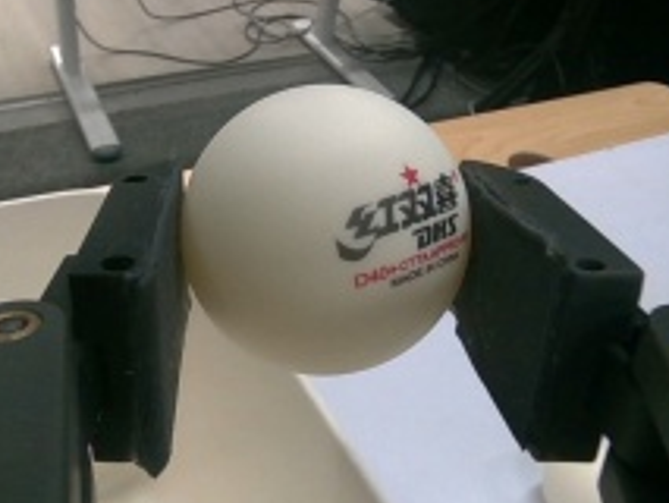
Guess how far the surface at (340, 328) is from the lens. -> 10.2 cm or so.
What's the range from the camera to the surface at (124, 403)? -> I'd estimate 8.3 cm.
Which has the larger distance to the camera, the surface at (108, 146) or the surface at (667, 331)? -> The farther one is the surface at (108, 146).
The surface at (620, 243) vs the surface at (570, 158): is the first one farther from the camera? (yes/no) -> no
What's the depth of the surface at (268, 77) in this frame? -> Its depth is about 197.7 cm.
Between the surface at (570, 158) and the surface at (340, 328), how far is it? -> I get 50.1 cm.
